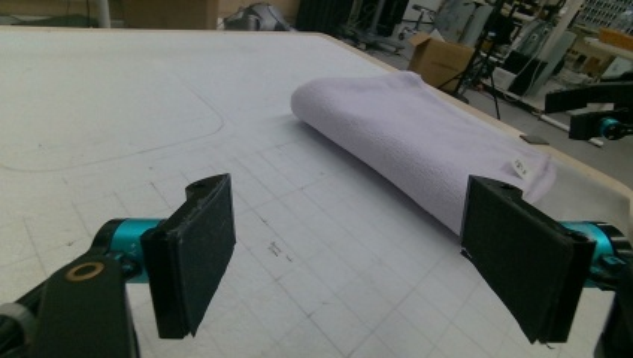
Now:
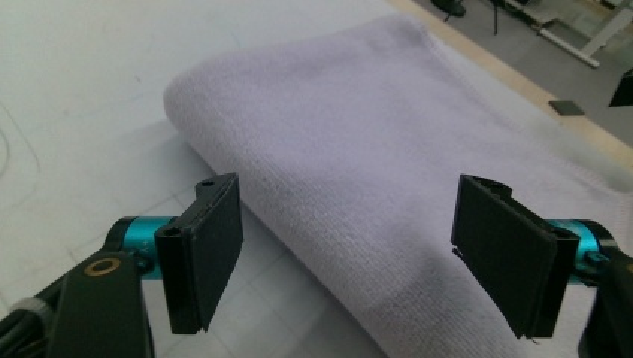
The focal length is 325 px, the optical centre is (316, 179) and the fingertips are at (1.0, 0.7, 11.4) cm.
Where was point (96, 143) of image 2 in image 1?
[254, 120]
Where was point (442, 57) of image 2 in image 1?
[431, 92]
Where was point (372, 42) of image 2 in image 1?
[389, 83]
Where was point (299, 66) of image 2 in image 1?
[354, 86]
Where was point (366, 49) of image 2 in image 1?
[386, 86]
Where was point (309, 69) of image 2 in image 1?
[359, 88]
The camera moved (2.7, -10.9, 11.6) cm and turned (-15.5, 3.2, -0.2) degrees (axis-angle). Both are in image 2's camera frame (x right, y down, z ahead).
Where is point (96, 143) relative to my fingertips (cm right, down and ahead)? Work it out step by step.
Same point in image 1: (254, 120)
Lens distortion: small
Without the rotation = (254, 120) rotated by (15.5, -3.2, 0.2) degrees = (228, 20)
Parallax in x = 228 − 96 = 132 px
Pixels from centre = 228 − 316 = -88 px
Depth = (focal length × move right − pixels from centre × move ahead) / parallax = (325 × 2.7 − (-88) × 11.6) / 132 = (877.5 − (-1020.8)) / 132 = 1898.3 / 132 = 14.4 cm
Right of the camera ≈ -9.9 cm
Down from the camera ≈ -1.6 cm
From the fingertips = (right, down, depth) − fingertips = (-9.9, -1.6, 14.4) − (1.0, 0.7, 11.4) = (-10.9, -2.3, 3.0) cm
Between the fingers? no
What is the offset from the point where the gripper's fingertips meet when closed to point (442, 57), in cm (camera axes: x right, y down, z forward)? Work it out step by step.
Same point in image 1: (431, 92)
Lens distortion: small
Without the rotation = (431, 92) rotated by (15.5, -3.2, 0.2) degrees = (424, -9)
Parallax in y = -9 − 57 = -66 px
Pixels from centre = -9 − 179 = -188 px
Depth = (focal length × move down − pixels from centre × move ahead) / parallax = (325 × (-10.9) − (-188) × 11.6) / (-66) = (-3542.5 − (-2180.8)) / (-66) = -1361.7 / (-66) = 20.6 cm
Right of the camera = (x − centre x) × depth / focal length = (442 − 316) × 20.6 / 325 = 8.0 cm
Down from the camera = (y − centre y) × depth / focal length = (57 − 179) × 20.6 / 325 = -7.7 cm
From the fingertips = (right, down, depth) − fingertips = (8.0, -7.7, 20.6) − (1.0, 0.7, 11.4) = (7.0, -8.4, 9.2) cm
Between the fingers? no
